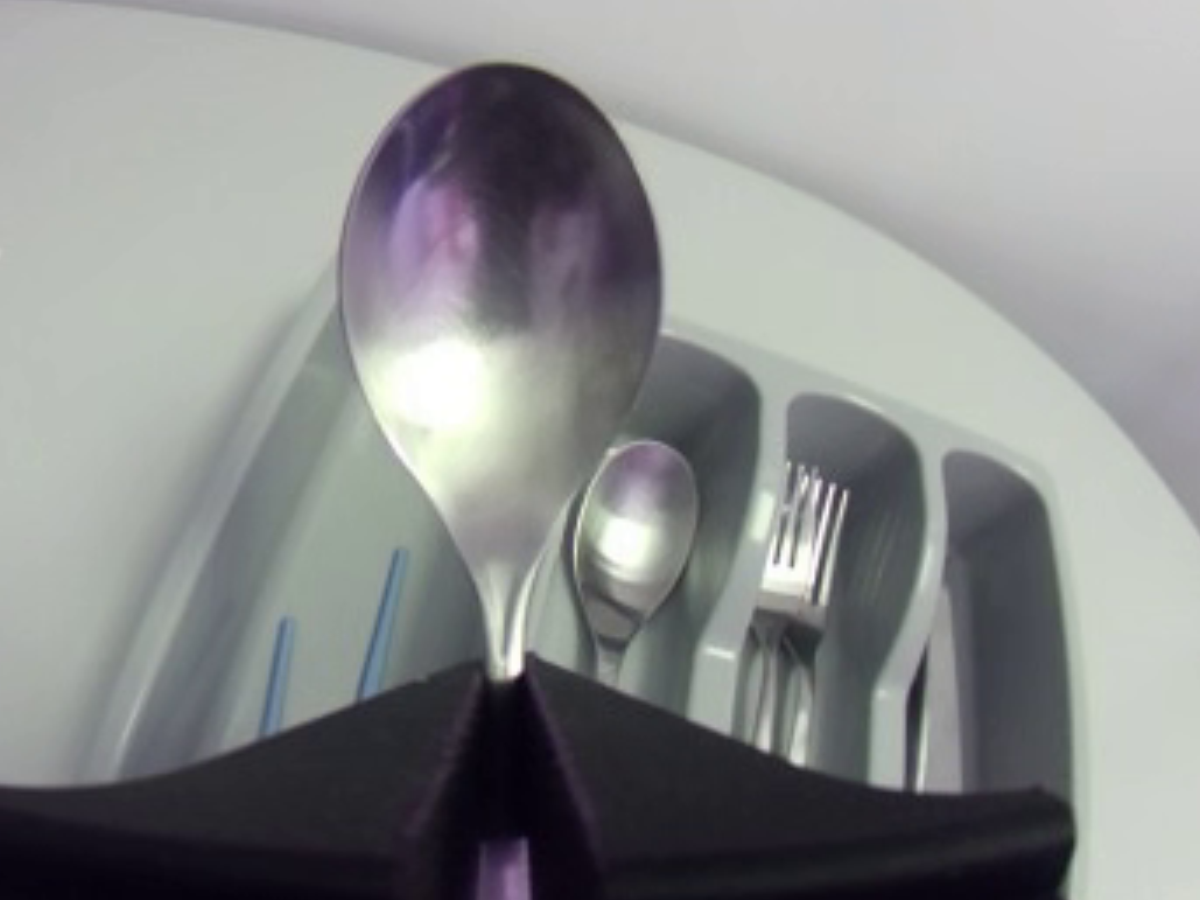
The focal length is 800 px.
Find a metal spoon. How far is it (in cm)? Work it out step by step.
Position in the image: (502, 260)
Endpoints: (380, 422), (661, 295)
Size in pixels = sqrt((661 - 380)^2 + (422 - 295)^2) = 308 px
Actual size: about 3.8 cm
Depth = focal length * actual size / size in pixels = 800 * 3.8 / 308 = 9.9 cm
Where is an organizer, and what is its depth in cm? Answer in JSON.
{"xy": [946, 663], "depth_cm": 26.9}
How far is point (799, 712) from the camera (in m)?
0.248
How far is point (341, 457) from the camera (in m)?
0.273
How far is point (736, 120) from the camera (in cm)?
45.4
